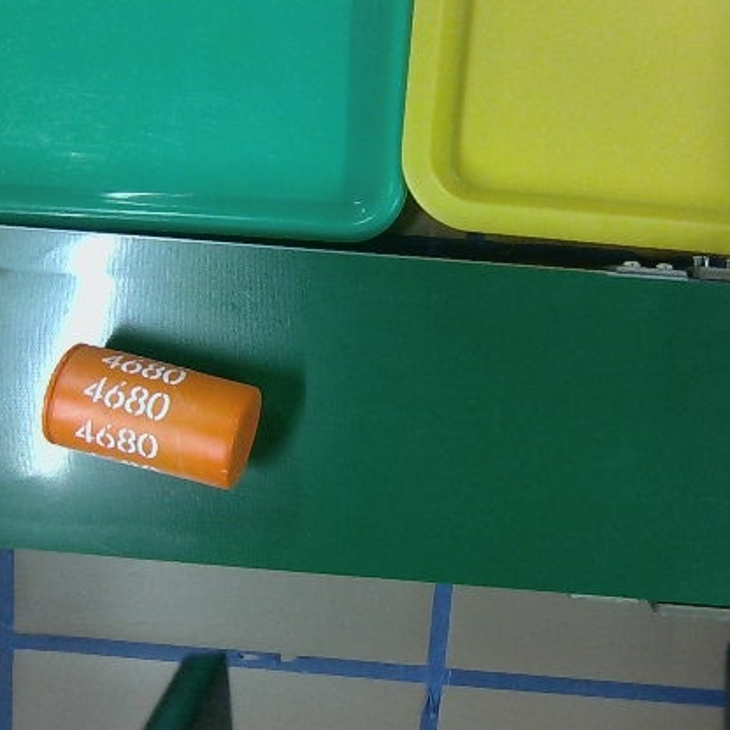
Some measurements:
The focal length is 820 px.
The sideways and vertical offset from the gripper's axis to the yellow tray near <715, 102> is 142 mm to the right and 167 mm up.
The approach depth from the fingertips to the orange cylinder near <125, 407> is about 192 mm.
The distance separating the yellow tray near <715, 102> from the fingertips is 353 mm.
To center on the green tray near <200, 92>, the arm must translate left.
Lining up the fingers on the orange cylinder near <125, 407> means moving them 135 mm to the left and 22 mm up.
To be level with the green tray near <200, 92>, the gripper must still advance 282 mm.
